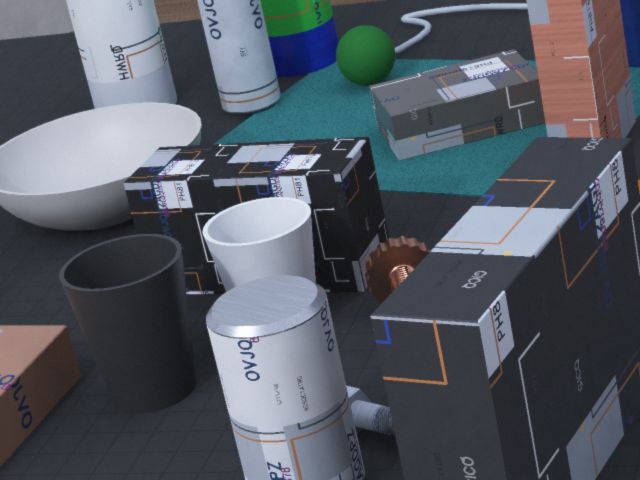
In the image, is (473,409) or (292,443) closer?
(473,409)

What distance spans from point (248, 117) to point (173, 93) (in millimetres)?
104

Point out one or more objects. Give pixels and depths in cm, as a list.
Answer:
- can (284,381): 96.5 cm

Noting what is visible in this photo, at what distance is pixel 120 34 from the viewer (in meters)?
1.626

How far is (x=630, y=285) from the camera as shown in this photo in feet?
3.340

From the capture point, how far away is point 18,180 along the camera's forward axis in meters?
1.499

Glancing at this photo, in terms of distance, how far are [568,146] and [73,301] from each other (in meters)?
0.322

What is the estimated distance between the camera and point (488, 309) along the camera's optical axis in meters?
0.859

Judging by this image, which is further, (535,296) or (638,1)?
(638,1)

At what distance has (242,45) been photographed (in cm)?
158.1

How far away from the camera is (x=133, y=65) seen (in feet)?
5.377

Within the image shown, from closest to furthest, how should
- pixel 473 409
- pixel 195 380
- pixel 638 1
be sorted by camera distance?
pixel 473 409 → pixel 195 380 → pixel 638 1

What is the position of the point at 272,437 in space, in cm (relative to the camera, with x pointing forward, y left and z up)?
(98.0, 2.5, -10.6)

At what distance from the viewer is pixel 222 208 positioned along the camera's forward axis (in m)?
1.256

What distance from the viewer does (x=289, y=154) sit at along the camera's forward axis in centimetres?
126.0

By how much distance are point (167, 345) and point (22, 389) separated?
0.097 meters

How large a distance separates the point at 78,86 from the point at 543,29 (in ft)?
2.012

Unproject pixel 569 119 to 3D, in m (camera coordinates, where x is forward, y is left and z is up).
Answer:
(1.342, -0.183, 0.088)
